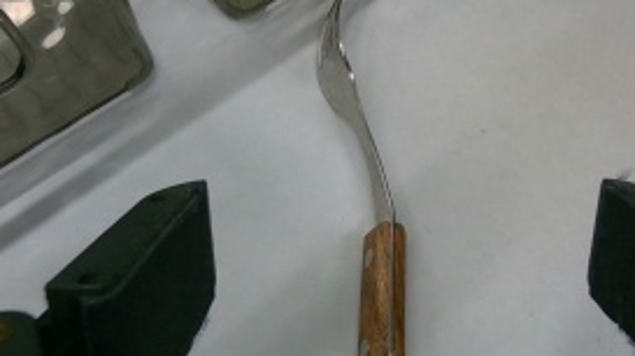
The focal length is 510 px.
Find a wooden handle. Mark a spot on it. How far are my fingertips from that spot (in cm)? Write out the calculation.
Where the fingertips would meet: pixel (405, 206), depth ~ 11.4 cm
Wooden handle: pixel (375, 352), depth ~ 14.0 cm
Forward = object depth - fingertip depth = 14.0 - 11.4 = 2.6 cm
Right of the fingertips ~ -0.6 cm
Down from the fingertips ~ 4.3 cm
Total distance = sqrt(forward**2 + right**2 + down**2) = sqrt(2.6**2 + (-0.6)**2 + 4.3**2) = 5.1 cm
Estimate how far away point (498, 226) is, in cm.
17.0
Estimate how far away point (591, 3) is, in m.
0.220
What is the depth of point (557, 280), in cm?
16.4
